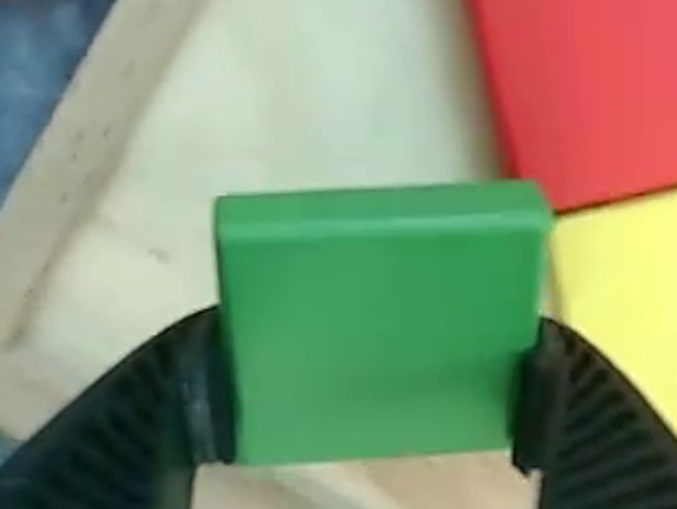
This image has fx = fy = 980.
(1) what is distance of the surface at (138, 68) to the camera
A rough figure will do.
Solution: 13 centimeters
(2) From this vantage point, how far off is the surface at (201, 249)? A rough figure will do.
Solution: 14 centimeters
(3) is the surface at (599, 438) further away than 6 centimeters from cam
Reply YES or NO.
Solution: YES
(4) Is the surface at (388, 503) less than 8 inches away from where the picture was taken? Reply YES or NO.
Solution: YES
